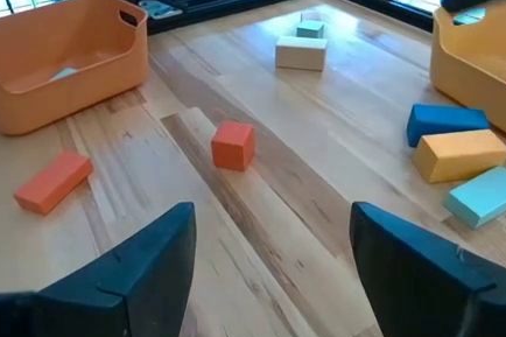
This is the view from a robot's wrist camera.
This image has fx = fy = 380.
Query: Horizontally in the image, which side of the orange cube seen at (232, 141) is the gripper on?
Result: right
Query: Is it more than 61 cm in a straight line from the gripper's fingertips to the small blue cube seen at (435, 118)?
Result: no
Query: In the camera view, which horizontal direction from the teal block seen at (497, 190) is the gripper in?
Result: left
